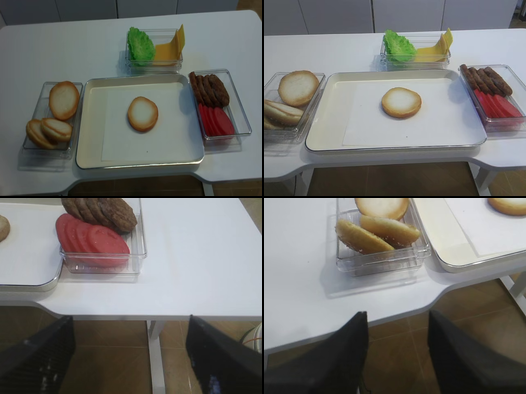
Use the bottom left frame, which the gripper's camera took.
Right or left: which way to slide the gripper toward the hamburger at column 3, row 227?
left
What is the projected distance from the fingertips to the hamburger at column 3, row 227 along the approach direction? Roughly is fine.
275 millimetres
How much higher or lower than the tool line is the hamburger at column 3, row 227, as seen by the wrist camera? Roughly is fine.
40 millimetres up
